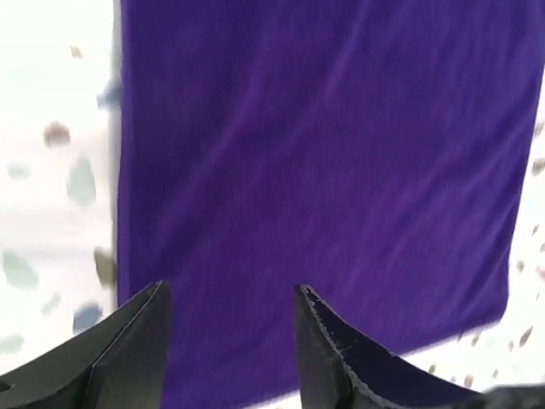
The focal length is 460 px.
**What's the straight-line gap from fingertip to the purple towel near (x=333, y=130)? Use cm.**
13.3 cm

